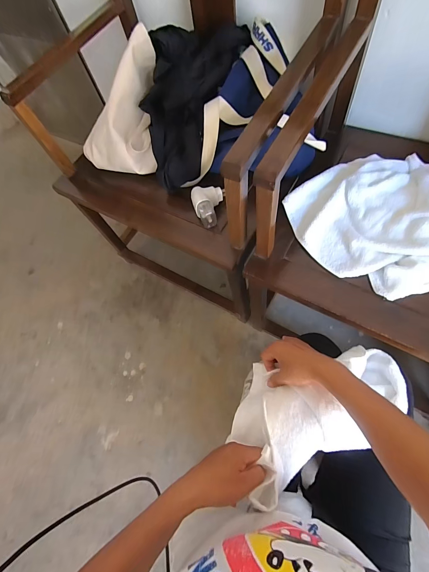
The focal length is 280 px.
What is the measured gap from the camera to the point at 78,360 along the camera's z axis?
1.009 m

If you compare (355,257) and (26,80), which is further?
(26,80)

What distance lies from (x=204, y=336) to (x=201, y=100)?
2.265 feet

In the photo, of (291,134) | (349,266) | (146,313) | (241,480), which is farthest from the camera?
(146,313)

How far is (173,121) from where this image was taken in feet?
2.035

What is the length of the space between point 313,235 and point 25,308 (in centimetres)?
114.9

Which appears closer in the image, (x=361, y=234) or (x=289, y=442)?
(x=289, y=442)

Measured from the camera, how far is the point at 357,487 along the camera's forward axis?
47.6cm

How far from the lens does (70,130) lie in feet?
5.225

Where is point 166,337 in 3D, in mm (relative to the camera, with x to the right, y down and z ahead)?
(-173, 186, 1002)

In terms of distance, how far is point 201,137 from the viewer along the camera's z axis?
0.600 m

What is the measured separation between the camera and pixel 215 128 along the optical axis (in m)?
0.578

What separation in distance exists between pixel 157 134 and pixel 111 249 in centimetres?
63.7

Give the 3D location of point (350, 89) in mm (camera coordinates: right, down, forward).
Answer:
(285, -414, 587)

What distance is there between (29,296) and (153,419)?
740 mm

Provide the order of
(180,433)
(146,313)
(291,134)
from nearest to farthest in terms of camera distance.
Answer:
(291,134)
(180,433)
(146,313)

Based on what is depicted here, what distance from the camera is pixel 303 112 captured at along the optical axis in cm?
42.1

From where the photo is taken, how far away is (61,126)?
157.4 cm

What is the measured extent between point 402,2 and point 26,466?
1.477 meters

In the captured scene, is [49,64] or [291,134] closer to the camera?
[291,134]

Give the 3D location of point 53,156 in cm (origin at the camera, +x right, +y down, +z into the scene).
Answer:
(-40.8, -32.8, 70.8)

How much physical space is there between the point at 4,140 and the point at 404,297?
204.9cm

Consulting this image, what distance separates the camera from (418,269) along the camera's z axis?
0.482 meters
